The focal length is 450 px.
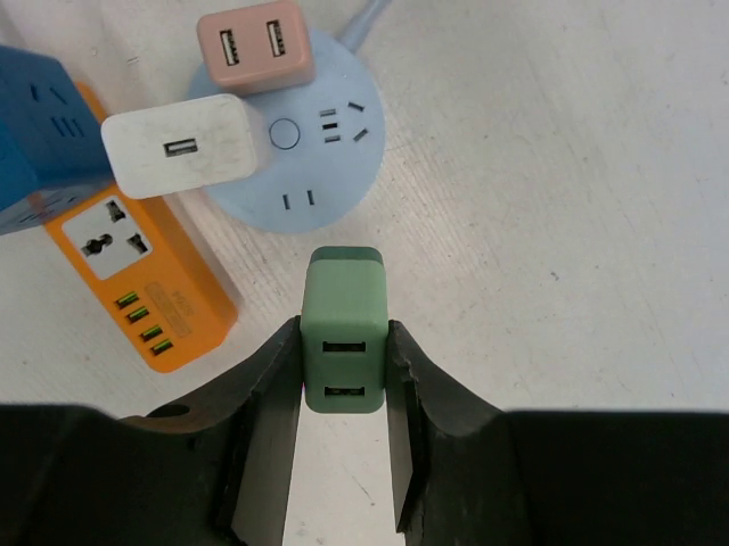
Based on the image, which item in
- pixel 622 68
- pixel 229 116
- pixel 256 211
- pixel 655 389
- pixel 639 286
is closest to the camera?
pixel 229 116

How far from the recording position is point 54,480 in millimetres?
31

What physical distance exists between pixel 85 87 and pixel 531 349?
0.993 ft

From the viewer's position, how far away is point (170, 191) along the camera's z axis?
17.2 cm

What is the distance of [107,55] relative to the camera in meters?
0.23

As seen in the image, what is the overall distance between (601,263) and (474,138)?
11.5 cm

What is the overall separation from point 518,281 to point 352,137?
13.8cm

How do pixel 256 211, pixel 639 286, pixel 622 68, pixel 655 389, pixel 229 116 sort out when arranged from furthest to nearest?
pixel 655 389, pixel 639 286, pixel 622 68, pixel 256 211, pixel 229 116

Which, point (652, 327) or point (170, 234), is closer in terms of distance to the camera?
point (170, 234)

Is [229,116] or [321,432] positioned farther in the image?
[321,432]

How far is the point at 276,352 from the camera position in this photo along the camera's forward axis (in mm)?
111

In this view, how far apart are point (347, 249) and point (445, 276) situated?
0.13 meters

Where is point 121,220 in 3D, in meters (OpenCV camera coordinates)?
(-0.124, -0.030, 0.225)

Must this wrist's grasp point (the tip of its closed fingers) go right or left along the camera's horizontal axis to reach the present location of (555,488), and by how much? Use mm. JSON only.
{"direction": "right", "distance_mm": 20}

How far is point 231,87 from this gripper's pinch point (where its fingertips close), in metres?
0.11

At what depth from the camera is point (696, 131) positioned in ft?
0.86

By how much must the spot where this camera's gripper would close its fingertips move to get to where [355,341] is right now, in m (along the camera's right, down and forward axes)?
(0.004, 0.001, -0.020)

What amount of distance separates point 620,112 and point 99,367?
13.78 inches

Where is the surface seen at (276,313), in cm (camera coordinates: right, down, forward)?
(-5.5, 2.1, 27.5)

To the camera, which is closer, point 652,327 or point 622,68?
point 622,68

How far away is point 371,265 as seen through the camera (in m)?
0.15

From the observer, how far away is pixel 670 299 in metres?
0.29

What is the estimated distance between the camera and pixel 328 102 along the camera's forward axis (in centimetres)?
21.8

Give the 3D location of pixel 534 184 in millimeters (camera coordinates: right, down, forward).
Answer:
(101, -56, 264)

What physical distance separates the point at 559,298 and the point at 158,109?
246 mm

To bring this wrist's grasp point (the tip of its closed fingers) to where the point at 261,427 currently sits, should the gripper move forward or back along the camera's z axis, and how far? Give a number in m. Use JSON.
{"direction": "back", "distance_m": 0.071}

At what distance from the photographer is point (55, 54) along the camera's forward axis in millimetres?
230
